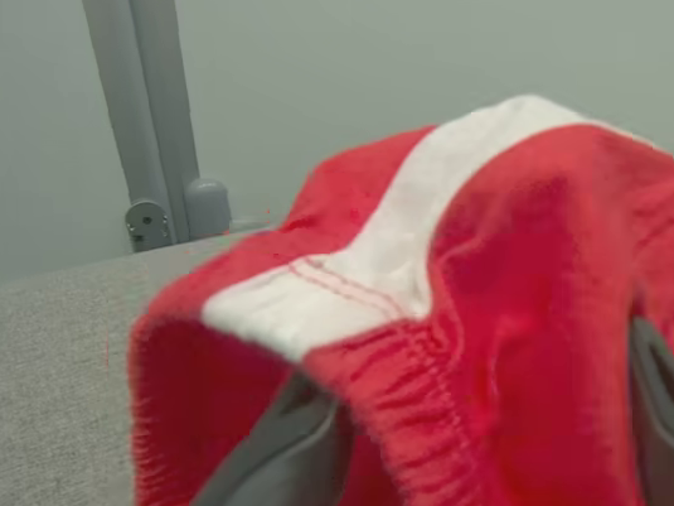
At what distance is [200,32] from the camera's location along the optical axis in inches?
23.66

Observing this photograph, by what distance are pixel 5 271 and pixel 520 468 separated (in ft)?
2.06

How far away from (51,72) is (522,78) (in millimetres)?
499

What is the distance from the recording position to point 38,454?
0.771 ft

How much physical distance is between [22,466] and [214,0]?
46.5 cm

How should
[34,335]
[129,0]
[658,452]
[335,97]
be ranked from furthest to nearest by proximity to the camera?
[335,97]
[129,0]
[34,335]
[658,452]

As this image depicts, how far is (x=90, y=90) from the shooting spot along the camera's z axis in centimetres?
57.8

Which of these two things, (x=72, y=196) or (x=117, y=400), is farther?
(x=72, y=196)

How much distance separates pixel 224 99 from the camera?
64.2 centimetres

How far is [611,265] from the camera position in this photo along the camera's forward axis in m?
0.09

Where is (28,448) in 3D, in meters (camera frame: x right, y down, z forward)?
(-0.107, 0.070, 0.237)

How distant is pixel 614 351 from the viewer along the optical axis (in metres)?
0.08

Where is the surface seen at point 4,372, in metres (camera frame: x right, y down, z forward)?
(-0.131, 0.049, 0.274)

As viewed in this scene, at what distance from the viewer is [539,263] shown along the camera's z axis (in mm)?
90

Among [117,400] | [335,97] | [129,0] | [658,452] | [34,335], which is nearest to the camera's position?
[658,452]

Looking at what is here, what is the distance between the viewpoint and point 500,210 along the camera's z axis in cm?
9.3

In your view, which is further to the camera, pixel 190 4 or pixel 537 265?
pixel 190 4

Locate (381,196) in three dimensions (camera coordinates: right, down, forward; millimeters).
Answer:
(8, -10, 108)

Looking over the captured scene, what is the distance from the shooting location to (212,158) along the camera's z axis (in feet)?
2.19

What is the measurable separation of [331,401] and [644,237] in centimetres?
6.2

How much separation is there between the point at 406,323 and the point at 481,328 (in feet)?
0.04

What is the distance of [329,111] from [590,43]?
1.181ft

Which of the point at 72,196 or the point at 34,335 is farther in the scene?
the point at 72,196
